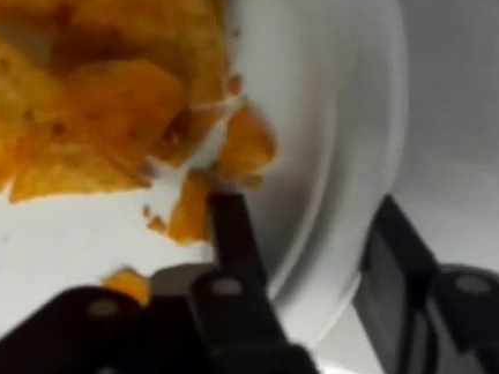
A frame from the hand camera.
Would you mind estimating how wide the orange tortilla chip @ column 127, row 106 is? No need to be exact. About 21 millimetres, judging by the image.
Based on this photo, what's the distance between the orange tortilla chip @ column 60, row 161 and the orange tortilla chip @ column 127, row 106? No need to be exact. Roughly 18 millimetres.
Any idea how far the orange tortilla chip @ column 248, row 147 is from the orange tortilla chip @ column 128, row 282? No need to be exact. Around 39 millimetres, point to point.
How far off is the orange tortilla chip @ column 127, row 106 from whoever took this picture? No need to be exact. It's about 163 millimetres away.
